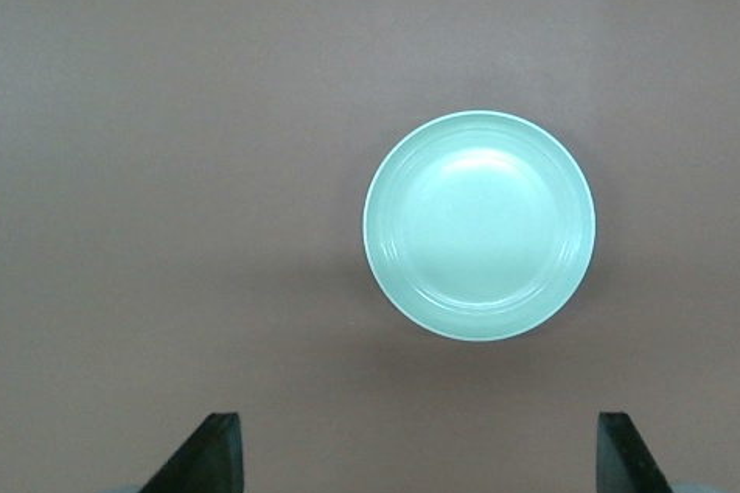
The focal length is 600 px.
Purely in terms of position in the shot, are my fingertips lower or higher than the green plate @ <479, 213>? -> lower
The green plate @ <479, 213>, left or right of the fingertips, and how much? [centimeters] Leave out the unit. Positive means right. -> 2.8
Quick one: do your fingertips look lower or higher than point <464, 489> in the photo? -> higher
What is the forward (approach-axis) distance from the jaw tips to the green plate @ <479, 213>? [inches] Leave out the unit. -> 14.6
